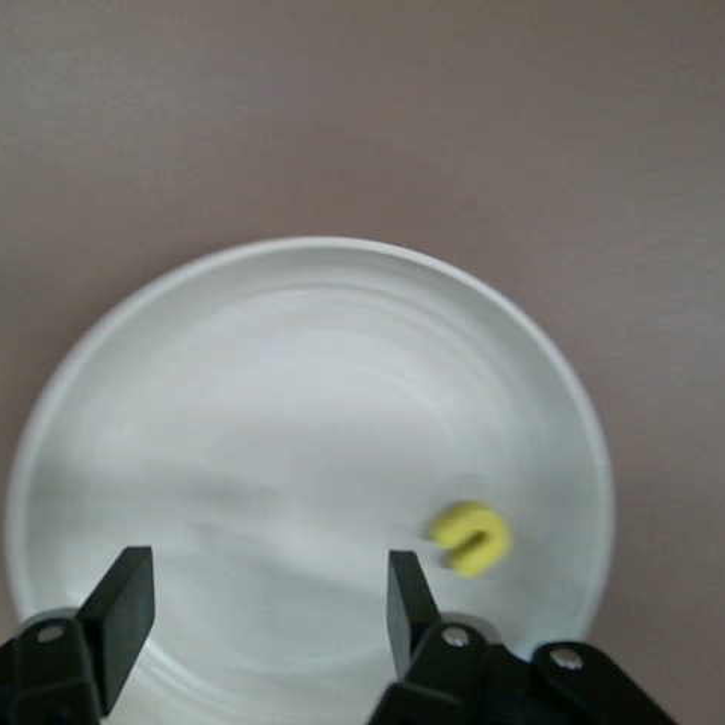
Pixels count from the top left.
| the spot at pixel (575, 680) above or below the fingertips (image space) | below |
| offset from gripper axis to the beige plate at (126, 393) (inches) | left 2.0, then up 1.8 |
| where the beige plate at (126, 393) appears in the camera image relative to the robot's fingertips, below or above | above |
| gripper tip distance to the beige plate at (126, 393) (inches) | 3.1 |
